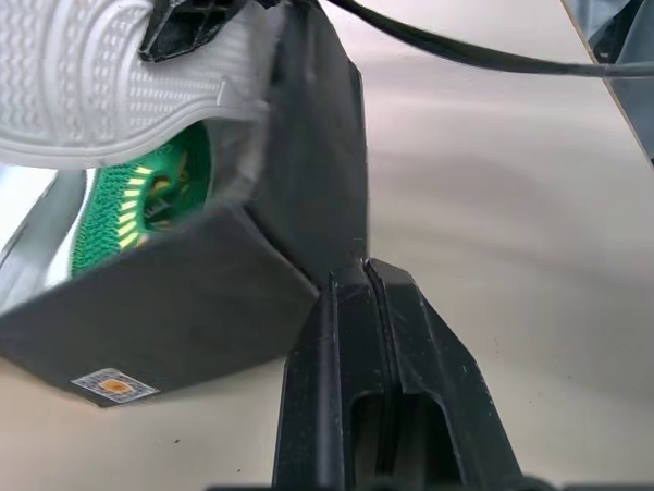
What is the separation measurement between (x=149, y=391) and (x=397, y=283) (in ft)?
0.486

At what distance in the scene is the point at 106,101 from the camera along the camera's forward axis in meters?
0.124

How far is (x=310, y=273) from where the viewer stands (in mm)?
125

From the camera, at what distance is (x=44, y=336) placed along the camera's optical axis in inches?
6.03

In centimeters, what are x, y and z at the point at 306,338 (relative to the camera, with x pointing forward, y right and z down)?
(7.0, -0.3, 1.5)

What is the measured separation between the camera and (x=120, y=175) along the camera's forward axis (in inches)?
7.29

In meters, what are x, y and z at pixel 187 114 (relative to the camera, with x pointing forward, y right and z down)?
(0.140, -0.045, -0.043)

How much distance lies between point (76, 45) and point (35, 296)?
0.081m

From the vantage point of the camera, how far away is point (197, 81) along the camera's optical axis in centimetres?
14.0

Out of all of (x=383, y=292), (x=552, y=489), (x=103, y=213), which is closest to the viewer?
(x=552, y=489)

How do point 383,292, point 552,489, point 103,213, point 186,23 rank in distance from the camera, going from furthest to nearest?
point 103,213 > point 186,23 > point 383,292 > point 552,489

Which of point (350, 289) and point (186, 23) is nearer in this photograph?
point (350, 289)

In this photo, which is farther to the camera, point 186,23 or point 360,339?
point 186,23

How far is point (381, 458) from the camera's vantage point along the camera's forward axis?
6.3 centimetres

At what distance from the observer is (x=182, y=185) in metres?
0.200

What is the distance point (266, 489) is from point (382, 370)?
0.022 metres

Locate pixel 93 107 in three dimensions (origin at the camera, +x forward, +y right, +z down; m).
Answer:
(0.122, -0.067, -0.040)

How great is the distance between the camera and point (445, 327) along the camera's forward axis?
6.9 centimetres

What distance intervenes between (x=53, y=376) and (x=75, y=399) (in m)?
0.030

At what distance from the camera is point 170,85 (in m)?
0.135

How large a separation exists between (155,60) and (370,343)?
0.361ft

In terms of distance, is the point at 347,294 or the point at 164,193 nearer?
the point at 347,294

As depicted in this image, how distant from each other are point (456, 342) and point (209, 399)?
0.493ft
